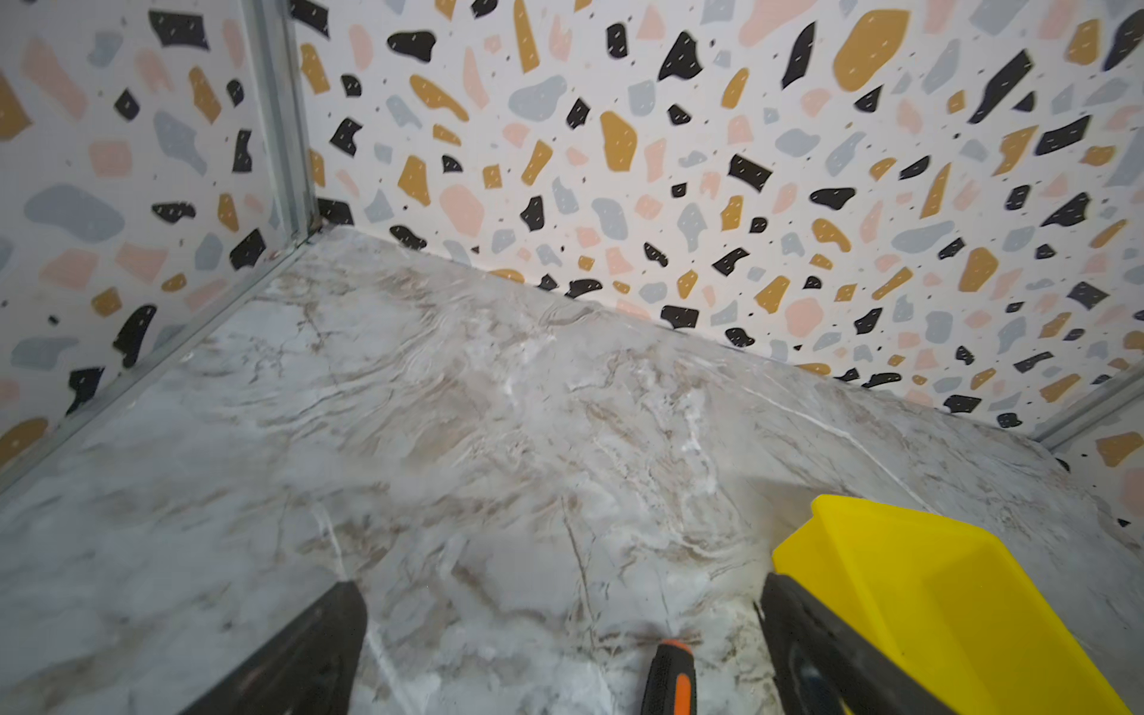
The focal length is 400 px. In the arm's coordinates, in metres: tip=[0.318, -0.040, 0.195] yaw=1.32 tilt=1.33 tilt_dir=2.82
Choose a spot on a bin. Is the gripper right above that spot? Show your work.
Bin: pixel (928, 587)
Where the gripper would land: below the picture
Error right in the picture ≈ 0.386 m
Error up in the picture ≈ 0.109 m
Picture right, in the arm's axes = (cos(yaw), sin(yaw)) = (cos(1.32), sin(1.32)) = (0.248, 0.969)
Picture up, in the arm's axes = (-sin(yaw), cos(yaw)) = (-0.969, 0.248)
Move = error right · picture right + error up · picture up = 0.386 · (0.248, 0.969) + 0.109 · (-0.969, 0.248) = (-0.010, 0.401) m
Target = tip + move = (0.318, -0.040) + (-0.010, 0.401) = (0.308, 0.361) m
Distance to move = √((-0.010)² + 0.401²) = 0.401 m
Lined up (within 0.02 m)? 0.401 ≥ 0.02, so no
